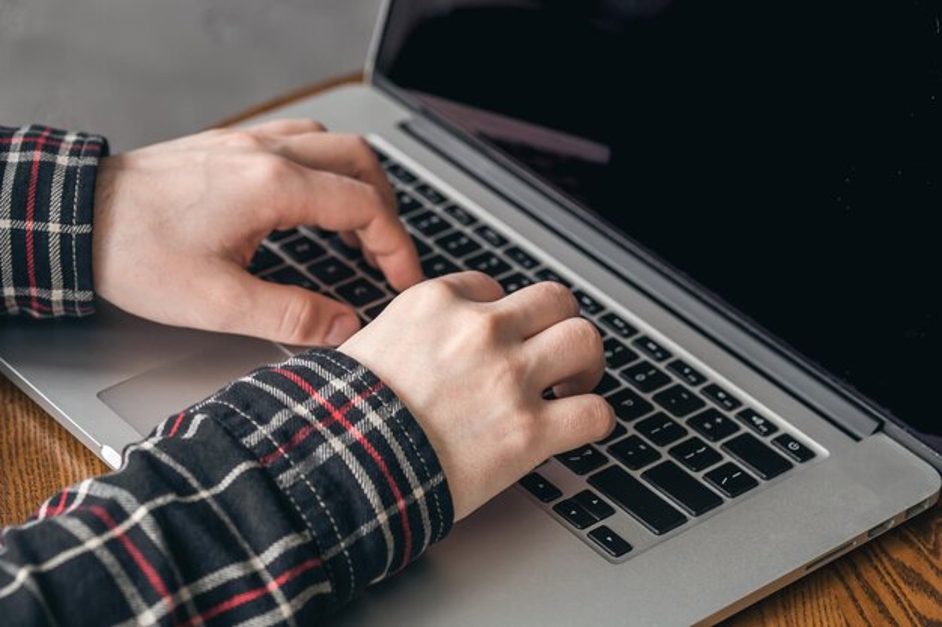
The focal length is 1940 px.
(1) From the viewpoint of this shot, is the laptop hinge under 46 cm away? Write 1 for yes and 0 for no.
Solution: 0
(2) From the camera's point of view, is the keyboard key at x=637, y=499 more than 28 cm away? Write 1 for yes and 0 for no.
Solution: 1
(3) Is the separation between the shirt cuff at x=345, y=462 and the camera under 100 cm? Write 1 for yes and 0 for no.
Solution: 1
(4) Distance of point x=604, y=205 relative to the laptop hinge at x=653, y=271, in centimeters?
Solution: 3.9 cm
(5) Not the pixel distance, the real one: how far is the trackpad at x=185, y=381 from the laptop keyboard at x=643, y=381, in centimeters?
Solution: 17.5 cm
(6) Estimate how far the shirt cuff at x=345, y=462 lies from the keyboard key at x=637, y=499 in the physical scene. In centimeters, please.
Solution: 11.7 cm
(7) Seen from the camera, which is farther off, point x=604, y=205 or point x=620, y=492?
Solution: point x=604, y=205
